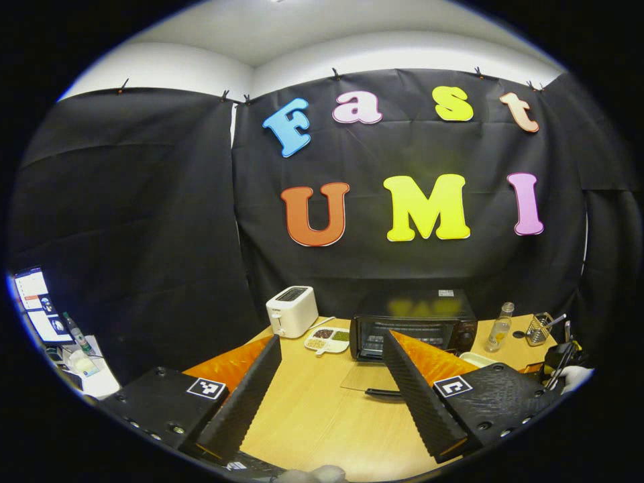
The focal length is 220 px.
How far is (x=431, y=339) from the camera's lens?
19.40 inches

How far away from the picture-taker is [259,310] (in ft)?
3.414

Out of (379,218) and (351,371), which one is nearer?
(351,371)

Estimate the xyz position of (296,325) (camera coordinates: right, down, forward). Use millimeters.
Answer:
(-88, 313, 659)

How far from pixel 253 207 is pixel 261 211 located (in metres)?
0.053

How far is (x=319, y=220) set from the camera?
88.1cm

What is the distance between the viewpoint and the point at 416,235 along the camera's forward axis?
0.759 m

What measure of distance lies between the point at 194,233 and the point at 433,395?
0.961 m

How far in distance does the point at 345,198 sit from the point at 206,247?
2.096 ft

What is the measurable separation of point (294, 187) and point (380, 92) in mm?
651

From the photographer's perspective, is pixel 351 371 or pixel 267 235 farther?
pixel 267 235

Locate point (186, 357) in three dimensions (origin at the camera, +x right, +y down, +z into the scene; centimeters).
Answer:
(-62.2, 58.3, 69.0)

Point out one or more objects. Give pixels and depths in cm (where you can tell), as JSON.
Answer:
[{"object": "black electric oven", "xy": [414, 327]}, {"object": "white toaster", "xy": [291, 311], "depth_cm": 64.8}]

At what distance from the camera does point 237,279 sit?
963 millimetres

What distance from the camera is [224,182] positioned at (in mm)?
916

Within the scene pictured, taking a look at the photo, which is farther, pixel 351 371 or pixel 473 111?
pixel 473 111

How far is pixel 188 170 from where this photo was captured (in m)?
0.766

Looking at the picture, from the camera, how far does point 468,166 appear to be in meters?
0.656
